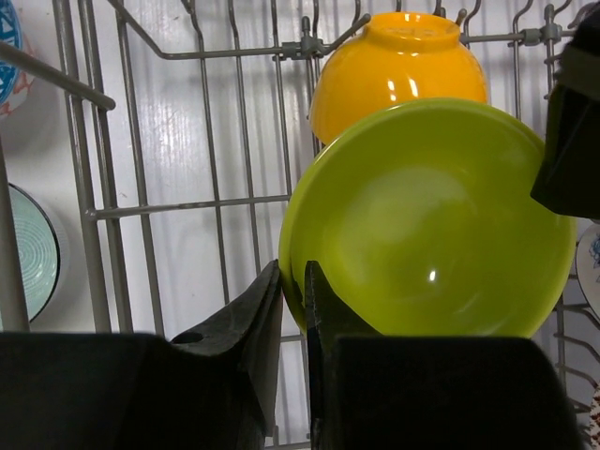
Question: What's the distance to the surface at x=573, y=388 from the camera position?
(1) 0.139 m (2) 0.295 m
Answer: 2

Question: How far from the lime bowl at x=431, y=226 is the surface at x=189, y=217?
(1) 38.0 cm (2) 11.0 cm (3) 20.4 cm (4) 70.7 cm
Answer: 3

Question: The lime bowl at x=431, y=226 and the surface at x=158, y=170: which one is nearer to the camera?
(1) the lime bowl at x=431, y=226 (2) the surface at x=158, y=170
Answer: 1

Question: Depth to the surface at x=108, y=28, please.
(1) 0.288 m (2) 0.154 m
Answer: 1

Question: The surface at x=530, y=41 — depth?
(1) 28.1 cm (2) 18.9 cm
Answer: 1

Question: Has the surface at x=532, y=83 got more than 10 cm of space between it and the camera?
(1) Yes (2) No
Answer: 1

